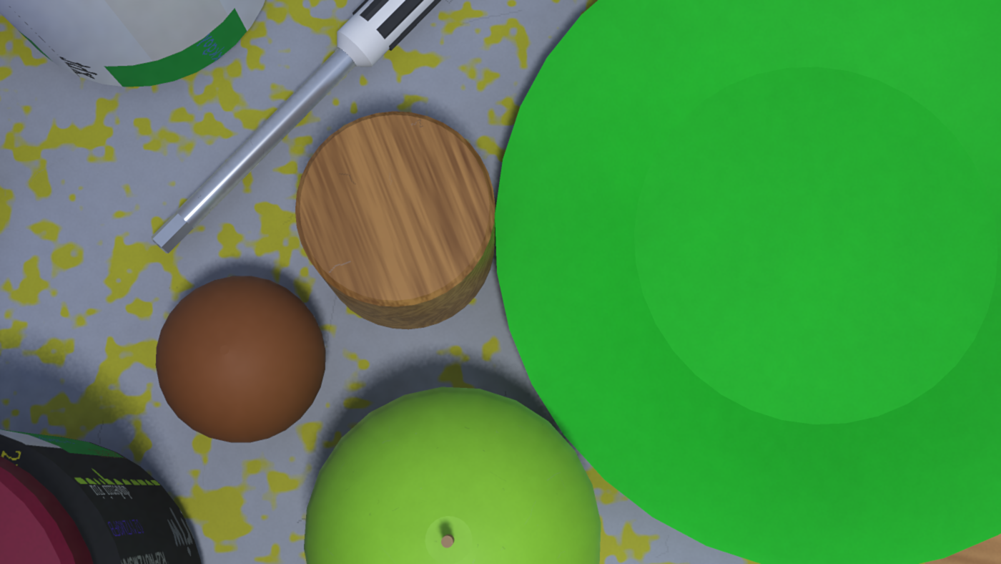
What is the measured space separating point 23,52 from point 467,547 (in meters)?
0.20

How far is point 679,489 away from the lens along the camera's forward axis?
0.33 meters

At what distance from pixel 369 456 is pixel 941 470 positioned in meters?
0.15

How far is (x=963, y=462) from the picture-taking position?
337 millimetres

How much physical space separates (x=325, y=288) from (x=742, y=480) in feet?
0.41

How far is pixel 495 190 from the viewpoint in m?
0.36

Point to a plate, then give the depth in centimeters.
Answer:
[770, 268], 35.3 centimeters

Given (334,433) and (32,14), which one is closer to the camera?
(32,14)

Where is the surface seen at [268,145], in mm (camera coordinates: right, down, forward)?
(-64, -37, 352)

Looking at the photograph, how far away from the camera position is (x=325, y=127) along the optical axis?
0.36 meters

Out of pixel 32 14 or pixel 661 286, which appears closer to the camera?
pixel 32 14

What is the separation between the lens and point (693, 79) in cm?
35.9

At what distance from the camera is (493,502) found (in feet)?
0.93

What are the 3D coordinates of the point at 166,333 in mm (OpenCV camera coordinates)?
(-83, 13, 319)

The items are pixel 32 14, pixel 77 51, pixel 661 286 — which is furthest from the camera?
pixel 661 286

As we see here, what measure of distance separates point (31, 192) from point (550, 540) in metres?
0.18

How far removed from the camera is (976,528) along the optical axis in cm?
32.9

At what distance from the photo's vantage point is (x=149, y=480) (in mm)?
334
